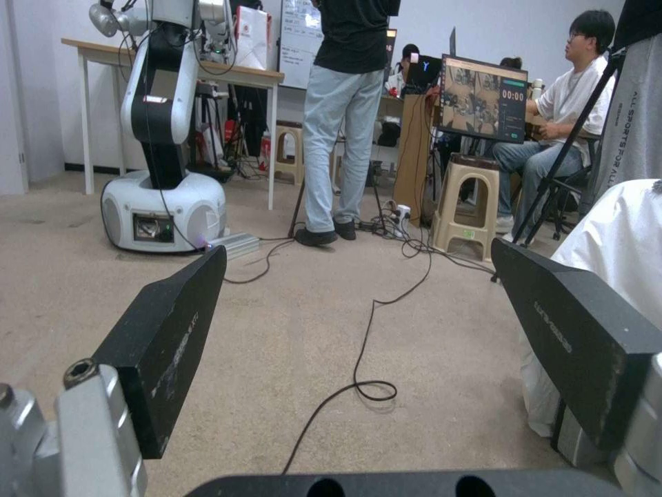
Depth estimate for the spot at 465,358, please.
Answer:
approximately 1.18 meters
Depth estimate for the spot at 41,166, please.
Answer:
approximately 2.38 meters
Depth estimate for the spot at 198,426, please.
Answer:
approximately 0.81 meters
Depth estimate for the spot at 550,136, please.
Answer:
approximately 2.40 meters
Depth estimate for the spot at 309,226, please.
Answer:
approximately 1.90 meters
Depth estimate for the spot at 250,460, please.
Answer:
approximately 0.75 meters
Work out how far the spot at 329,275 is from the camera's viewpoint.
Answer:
approximately 1.63 meters
